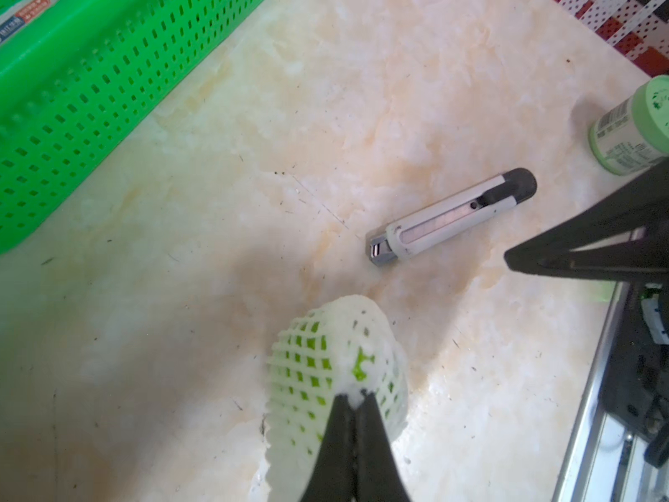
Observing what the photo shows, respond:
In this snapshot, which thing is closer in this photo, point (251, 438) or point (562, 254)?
point (562, 254)

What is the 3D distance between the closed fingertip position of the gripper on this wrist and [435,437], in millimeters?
136

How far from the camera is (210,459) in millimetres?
175

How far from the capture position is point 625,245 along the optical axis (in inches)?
4.51

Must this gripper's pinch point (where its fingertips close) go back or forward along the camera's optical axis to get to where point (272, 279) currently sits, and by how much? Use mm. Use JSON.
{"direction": "forward", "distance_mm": 105}

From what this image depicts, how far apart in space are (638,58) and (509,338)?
1.357 feet

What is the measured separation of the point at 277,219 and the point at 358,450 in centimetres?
16.3

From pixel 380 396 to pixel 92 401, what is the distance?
0.584 feet

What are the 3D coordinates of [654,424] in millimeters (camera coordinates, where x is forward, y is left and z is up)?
(203, -249, -126)

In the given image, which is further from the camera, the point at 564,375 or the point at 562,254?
the point at 564,375

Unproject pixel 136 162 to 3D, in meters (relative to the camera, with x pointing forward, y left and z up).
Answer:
(0.206, 0.138, 0.058)

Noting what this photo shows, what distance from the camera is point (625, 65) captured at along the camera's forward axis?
298 mm

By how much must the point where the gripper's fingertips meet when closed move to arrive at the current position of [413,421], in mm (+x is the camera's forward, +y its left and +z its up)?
(97, -48, -61)

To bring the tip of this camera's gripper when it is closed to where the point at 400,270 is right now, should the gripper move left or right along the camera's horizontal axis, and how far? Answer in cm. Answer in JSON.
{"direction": "right", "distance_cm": 4.5}

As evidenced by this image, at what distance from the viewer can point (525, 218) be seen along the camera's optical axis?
0.24 metres

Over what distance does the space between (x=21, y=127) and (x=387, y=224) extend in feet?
0.67

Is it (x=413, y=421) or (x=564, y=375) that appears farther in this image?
(x=564, y=375)

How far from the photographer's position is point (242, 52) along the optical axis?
0.24 meters

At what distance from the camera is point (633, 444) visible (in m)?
0.20

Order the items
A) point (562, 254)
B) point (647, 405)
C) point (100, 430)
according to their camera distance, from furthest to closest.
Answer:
point (647, 405), point (100, 430), point (562, 254)

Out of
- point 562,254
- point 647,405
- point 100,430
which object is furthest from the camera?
point 647,405

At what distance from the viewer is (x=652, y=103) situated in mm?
221

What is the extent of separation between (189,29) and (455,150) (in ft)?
0.71

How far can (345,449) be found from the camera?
0.229 ft

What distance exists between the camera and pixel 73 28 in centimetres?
11.6

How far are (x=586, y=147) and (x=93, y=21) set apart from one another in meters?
0.38

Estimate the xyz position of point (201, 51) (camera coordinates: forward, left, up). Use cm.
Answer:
(21.4, 9.7, 13.8)
